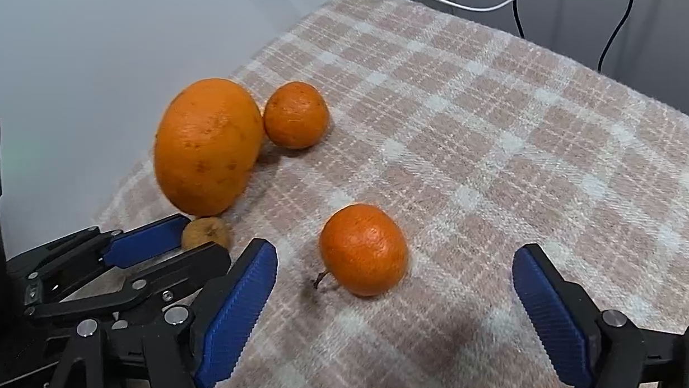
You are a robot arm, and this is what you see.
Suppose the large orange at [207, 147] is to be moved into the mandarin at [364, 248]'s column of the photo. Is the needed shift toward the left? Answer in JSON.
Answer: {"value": "no"}
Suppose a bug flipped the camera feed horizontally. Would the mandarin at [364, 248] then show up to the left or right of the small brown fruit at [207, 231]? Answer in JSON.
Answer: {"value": "left"}
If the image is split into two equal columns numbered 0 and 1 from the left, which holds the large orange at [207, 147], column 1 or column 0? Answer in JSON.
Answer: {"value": "column 0"}
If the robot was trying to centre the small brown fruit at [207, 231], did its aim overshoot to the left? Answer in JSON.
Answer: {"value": "no"}
